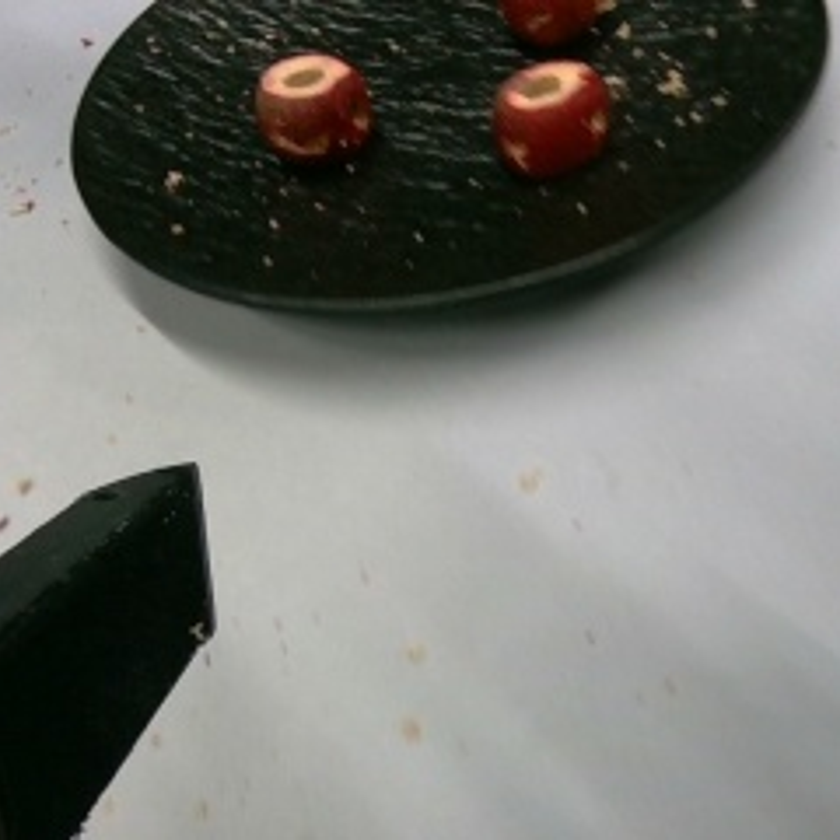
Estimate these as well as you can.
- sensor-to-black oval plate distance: 21 cm
